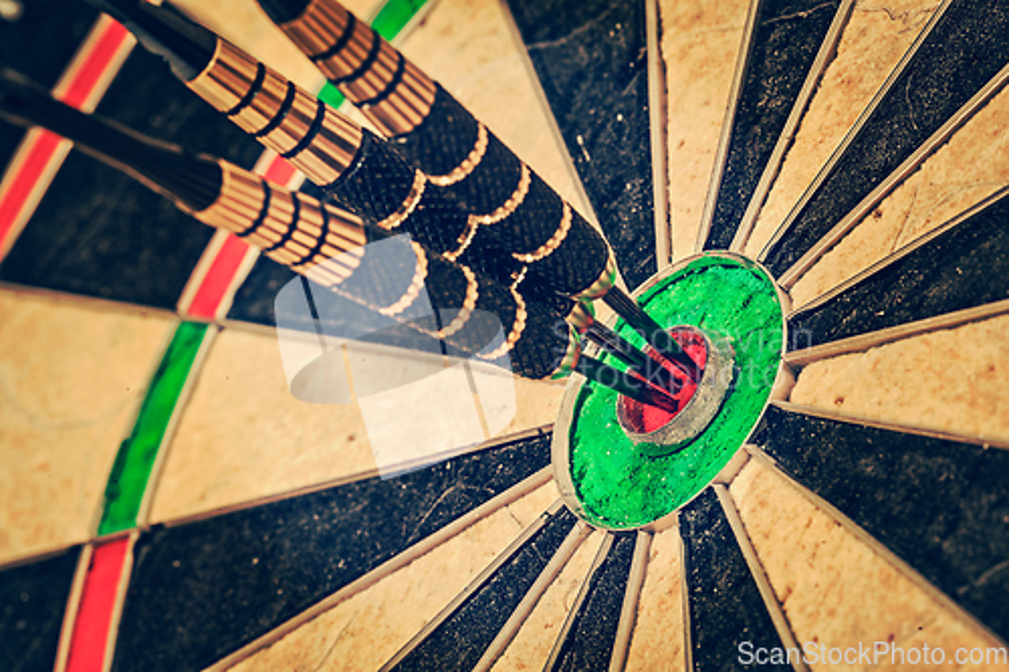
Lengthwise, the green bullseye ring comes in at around 0.034 metres.
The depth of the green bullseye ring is 0.071 metres.
